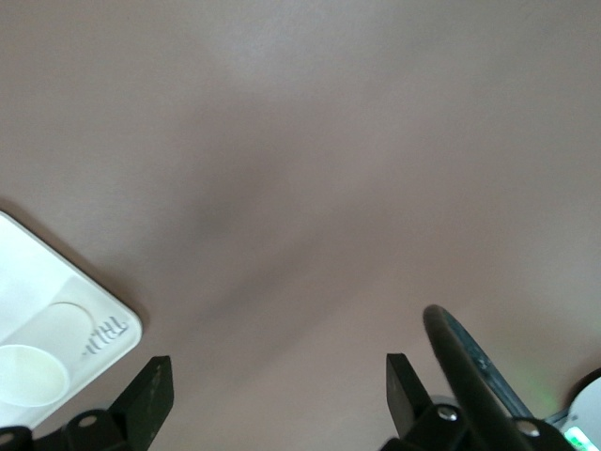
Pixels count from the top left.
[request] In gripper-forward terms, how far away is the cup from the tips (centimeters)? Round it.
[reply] 20
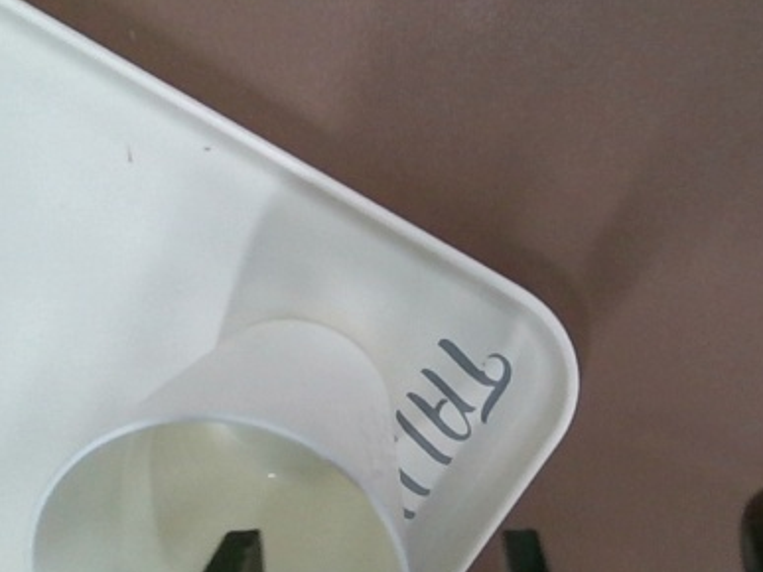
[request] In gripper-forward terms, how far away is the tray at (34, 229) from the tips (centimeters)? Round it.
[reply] 6
